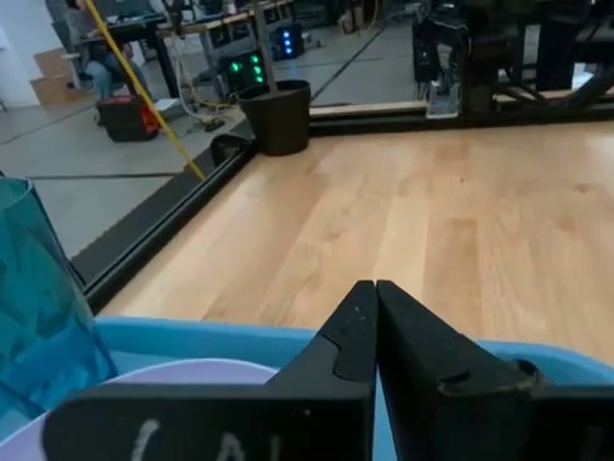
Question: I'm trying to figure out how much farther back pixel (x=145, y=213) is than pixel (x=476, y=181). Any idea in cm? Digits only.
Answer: 212

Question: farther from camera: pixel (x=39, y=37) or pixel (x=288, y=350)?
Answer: pixel (x=39, y=37)

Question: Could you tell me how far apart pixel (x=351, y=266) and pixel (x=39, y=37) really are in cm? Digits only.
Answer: 660

